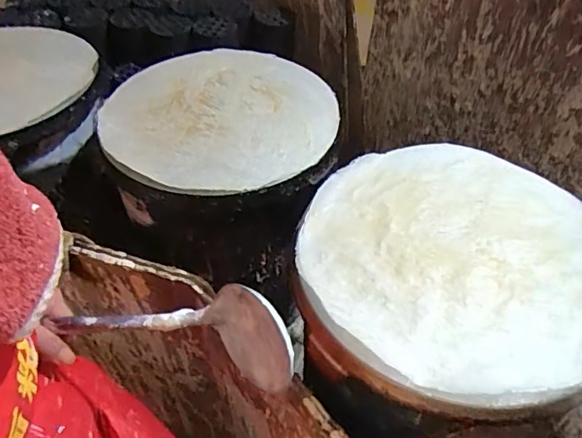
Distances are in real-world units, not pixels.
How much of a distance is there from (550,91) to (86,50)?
87.1 centimetres

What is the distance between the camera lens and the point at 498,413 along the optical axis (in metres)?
0.51

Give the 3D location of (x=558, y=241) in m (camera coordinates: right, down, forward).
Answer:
(0.328, 0.027, 0.631)

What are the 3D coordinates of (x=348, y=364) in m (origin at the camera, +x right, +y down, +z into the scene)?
(0.062, 0.155, 0.551)

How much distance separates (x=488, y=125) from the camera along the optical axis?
111.5 cm

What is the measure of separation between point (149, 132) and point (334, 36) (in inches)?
24.70

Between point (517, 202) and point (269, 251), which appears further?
point (269, 251)

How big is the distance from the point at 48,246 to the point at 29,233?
0.02 m

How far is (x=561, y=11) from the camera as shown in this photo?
2.942 feet

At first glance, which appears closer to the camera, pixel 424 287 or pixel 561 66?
pixel 424 287

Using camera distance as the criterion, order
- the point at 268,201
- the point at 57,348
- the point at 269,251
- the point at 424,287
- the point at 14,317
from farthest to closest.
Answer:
the point at 269,251
the point at 268,201
the point at 424,287
the point at 57,348
the point at 14,317

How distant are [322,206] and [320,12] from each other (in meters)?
0.73

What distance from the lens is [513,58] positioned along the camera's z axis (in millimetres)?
1003

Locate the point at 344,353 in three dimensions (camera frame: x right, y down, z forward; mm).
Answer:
(57, 143, 551)

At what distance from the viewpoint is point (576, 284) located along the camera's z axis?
1.911 feet

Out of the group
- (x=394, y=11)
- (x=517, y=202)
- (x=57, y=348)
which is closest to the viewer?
(x=57, y=348)

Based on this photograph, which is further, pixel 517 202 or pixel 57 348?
pixel 517 202

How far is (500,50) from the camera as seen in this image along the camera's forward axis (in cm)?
102.0

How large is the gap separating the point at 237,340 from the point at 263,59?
0.64 metres

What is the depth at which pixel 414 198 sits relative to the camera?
686 millimetres

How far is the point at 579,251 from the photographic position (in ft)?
2.03

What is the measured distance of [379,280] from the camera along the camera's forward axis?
23.37 inches

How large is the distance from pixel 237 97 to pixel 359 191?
292 millimetres
